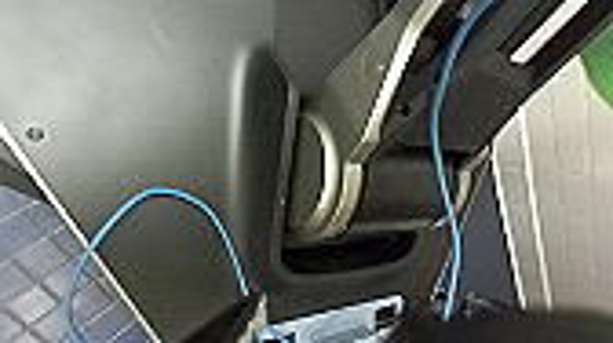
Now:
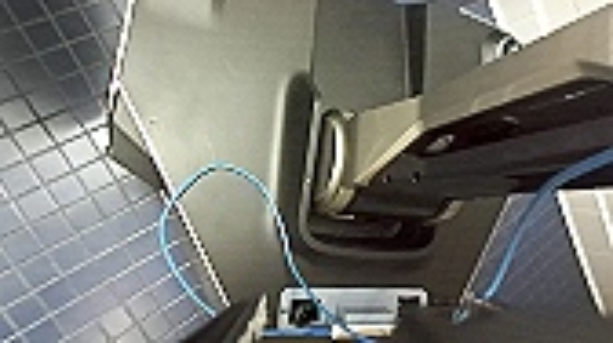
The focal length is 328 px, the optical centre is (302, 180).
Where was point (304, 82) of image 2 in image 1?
[269, 58]
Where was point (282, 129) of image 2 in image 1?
[241, 127]
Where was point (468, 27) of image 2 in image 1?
out of view
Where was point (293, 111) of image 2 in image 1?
[256, 101]
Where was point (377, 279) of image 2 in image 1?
[355, 296]
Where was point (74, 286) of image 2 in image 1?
out of view
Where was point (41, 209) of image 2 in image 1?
out of view
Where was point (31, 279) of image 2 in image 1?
out of view
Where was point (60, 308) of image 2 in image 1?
out of view
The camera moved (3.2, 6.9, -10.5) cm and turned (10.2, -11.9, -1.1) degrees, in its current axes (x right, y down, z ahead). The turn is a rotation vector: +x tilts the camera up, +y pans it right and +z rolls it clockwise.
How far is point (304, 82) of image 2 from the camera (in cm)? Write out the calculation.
Match in image 1: (269, 58)
Lens distortion: small
With the camera's turn undone = (269, 58) rotated by (-10.2, 11.9, 1.1) degrees = (339, 121)
Shift in y = 121 - 82 = 39 px
Pixels from centre = 121 - 180 = -59 px
Depth = (focal length * move down - pixels from centre * move ahead) / shift = (328 * 6.9 - (-59) * (-10.5)) / 39 = (2263.2 - 619.5) / 39 = 1643.7 / 39 = 42.1 cm
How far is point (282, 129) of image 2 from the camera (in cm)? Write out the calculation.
Match in image 1: (241, 127)
Lens distortion: small
With the camera's turn undone = (241, 127) rotated by (-10.2, 11.9, 1.1) degrees = (311, 186)
Shift in y = 186 - 129 = 57 px
Pixels from centre = 186 - 180 = 6 px
Depth = (focal length * move down - pixels from centre * move ahead) / shift = (328 * 6.9 - 6 * (-10.5)) / 57 = (2263.2 - (-63)) / 57 = 2326.2 / 57 = 40.8 cm
